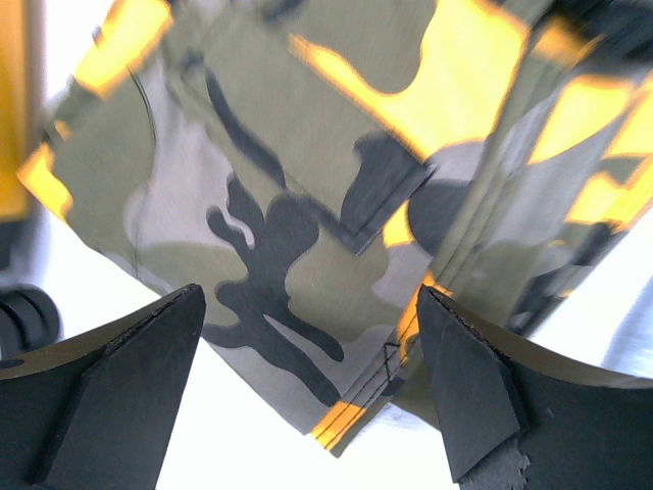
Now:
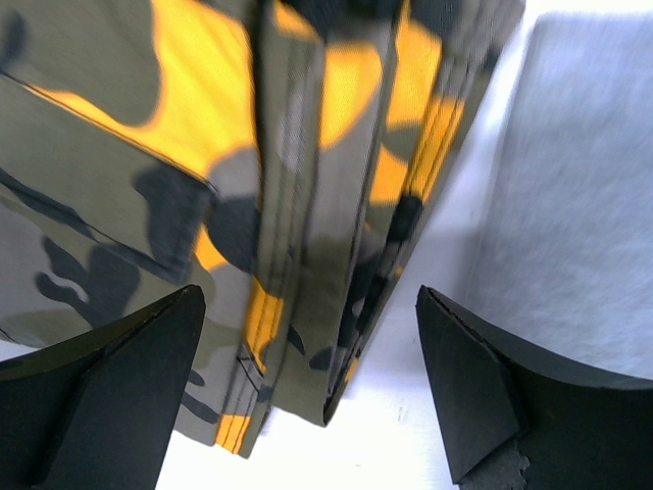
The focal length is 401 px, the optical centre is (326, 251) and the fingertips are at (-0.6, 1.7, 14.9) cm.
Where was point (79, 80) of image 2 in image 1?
[341, 43]
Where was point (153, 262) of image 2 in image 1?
[339, 224]
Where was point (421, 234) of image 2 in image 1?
[600, 263]
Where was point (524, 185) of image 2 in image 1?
out of view
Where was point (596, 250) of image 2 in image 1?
out of view
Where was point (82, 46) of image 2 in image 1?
[359, 14]
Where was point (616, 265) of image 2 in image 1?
out of view
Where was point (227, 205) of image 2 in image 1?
[438, 188]
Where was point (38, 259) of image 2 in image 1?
[219, 194]
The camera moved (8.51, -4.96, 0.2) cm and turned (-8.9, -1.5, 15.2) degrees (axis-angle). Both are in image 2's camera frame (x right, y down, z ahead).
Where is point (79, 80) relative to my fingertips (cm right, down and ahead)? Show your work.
Match in image 1: (341, 43)
Lens distortion: small
With the camera's turn undone = (341, 43) rotated by (8.9, 1.5, -15.2) degrees = (284, -41)
Parallax in x = 284 - 79 = 205 px
Pixels from centre = 284 - 326 = -42 px
Depth = (focal length · move right - pixels from centre · move ahead) / parallax = (401 · 8.51 - (-42) · 0.2) / 205 = (3412.51 - (-8.4)) / 205 = 3420.91 / 205 = 16.7 cm
Right of the camera ≈ -10.5 cm
Down from the camera ≈ -7.2 cm
From the fingertips = (right, down, depth) - fingertips = (-10.5, -7.2, 16.7) - (-0.6, 1.7, 14.9) = (-9.9, -8.9, 1.8) cm
Between the fingers? no
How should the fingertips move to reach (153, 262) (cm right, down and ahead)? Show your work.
Match in image 1: (339, 224)
Lens distortion: small
With the camera's turn undone = (339, 224) rotated by (8.9, 1.5, -15.2) degrees = (334, 157)
Parallax in x = 334 - 153 = 181 px
Pixels from centre = 334 - 326 = 8 px
Depth = (focal length · move right - pixels from centre · move ahead) / parallax = (401 · 8.51 - 8 · 0.2) / 181 = (3412.51 - 1.6) / 181 = 3410.91 / 181 = 18.8 cm
Right of the camera = (x - centre x) · depth / focal length = (153 - 326) · 18.8 / 401 = -8.1 cm
Down from the camera = (y - centre y) · depth / focal length = (262 - 251) · 18.8 / 401 = 0.5 cm
From the fingertips = (right, down, depth) - fingertips = (-8.1, 0.5, 18.8) - (-0.6, 1.7, 14.9) = (-7.5, -1.2, 3.9) cm
Between the fingers? no
